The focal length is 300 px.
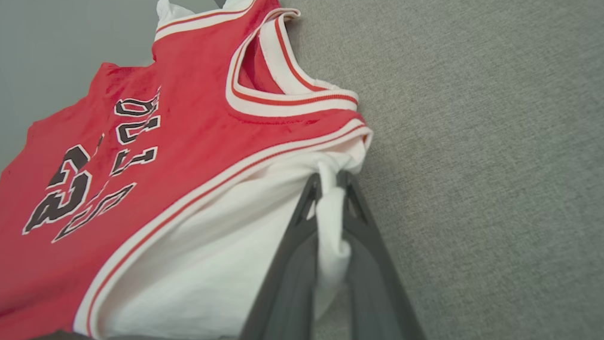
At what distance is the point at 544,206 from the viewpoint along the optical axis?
11.6 centimetres

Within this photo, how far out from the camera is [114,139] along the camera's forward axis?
0.861ft

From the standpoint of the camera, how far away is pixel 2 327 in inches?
7.27

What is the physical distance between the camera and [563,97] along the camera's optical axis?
5.23 inches

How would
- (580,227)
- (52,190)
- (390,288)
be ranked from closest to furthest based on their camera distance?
(390,288)
(580,227)
(52,190)

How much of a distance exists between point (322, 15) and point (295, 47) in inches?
1.71

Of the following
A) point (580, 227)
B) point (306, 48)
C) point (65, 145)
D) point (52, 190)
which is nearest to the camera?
point (580, 227)

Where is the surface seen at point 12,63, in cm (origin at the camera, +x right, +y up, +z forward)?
(-66.9, 24.6, 68.0)

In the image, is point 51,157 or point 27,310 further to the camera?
point 51,157

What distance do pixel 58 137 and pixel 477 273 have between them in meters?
0.419

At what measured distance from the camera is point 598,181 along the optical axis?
0.111 m

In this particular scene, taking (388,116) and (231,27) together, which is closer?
(388,116)

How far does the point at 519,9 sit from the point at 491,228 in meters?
0.147

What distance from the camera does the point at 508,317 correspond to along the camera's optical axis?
106mm

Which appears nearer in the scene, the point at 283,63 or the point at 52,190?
the point at 283,63

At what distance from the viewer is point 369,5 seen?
23.5 cm

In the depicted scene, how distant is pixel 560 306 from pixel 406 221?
0.063m

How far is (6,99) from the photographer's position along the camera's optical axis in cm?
75.2

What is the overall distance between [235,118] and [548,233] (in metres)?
0.176

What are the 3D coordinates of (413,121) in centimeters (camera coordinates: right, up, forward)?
(6.2, 2.7, 16.1)

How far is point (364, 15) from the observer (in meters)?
0.230

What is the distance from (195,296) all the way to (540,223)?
0.138m

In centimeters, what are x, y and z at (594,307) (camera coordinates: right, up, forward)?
(10.2, -4.8, 9.5)
